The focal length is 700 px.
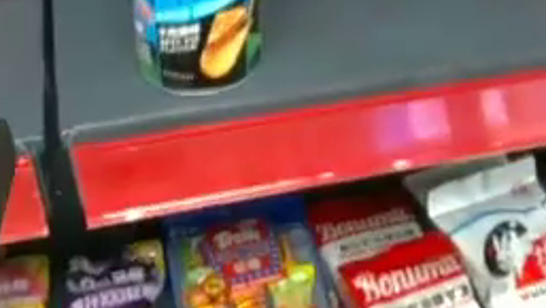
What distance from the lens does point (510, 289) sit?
0.714 metres

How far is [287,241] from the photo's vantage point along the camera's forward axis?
75.2cm

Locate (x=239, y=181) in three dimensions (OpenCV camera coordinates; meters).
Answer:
(-0.016, 0.014, 0.340)

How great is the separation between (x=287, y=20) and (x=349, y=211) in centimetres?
44.8

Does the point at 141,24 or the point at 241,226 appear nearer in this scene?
the point at 141,24

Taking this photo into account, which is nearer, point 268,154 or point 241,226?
point 268,154

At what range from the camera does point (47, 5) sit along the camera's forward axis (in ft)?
1.382

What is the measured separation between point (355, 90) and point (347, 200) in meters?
0.493

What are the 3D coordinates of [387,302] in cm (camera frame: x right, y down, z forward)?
(11.5, 15.0, 69.7)

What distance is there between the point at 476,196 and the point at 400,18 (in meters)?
0.429

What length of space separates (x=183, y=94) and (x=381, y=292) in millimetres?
426

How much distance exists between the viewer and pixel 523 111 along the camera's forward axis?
0.362m

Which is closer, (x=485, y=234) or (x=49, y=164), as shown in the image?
(x=49, y=164)

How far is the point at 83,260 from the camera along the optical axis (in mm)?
755

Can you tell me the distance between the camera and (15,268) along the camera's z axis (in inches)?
28.90

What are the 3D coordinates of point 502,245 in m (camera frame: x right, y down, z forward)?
(0.242, 0.097, 0.740)

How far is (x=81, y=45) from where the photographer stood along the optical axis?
1.247 ft

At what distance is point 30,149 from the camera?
32.3 centimetres

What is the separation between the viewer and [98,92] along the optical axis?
13.69 inches

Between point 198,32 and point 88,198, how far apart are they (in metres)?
0.094

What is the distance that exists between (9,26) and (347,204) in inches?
19.87
